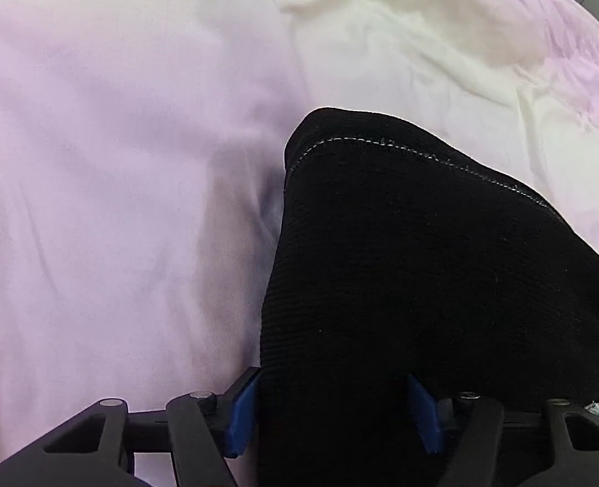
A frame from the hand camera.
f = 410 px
camera to the pink bed cover at [60, 160] distance pls
Use centimeters. -> 14.8
Tell me if the point at [445, 229] is beyond 6 cm from the camera. (yes/no) -> Yes
Give a pixel on the black pants, and its distance along the optical axis in centimeters. -> [419, 254], 13.9 cm
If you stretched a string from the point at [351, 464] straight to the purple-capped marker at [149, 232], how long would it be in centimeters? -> Not found
